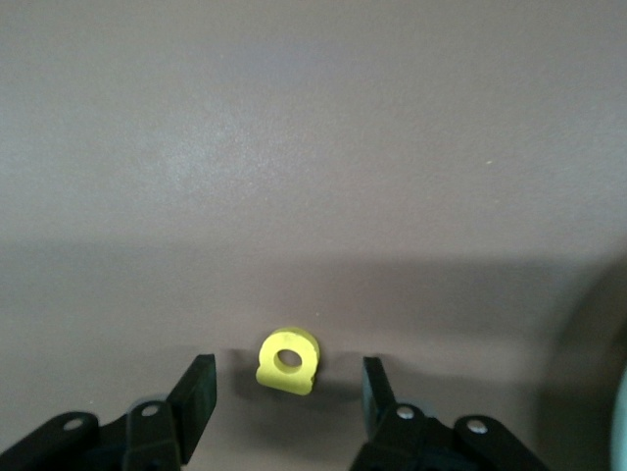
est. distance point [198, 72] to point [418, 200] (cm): 10.9
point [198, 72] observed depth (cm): 16.3
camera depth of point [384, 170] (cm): 15.6
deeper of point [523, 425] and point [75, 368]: point [75, 368]
